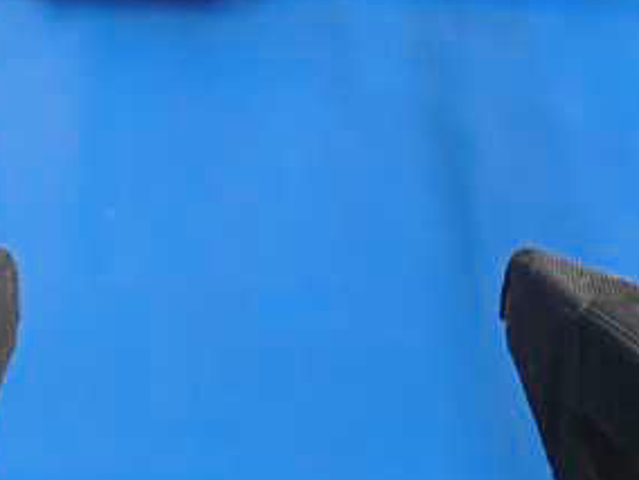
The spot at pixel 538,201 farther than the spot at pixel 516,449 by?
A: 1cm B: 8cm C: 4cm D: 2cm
B
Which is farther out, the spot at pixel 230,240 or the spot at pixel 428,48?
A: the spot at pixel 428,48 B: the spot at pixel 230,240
A
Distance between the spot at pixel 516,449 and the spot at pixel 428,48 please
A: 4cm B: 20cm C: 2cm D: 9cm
B
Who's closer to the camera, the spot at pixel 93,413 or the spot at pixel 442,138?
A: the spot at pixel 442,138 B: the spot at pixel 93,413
B
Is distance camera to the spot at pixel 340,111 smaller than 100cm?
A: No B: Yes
B
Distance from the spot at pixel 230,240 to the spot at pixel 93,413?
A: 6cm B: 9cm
B
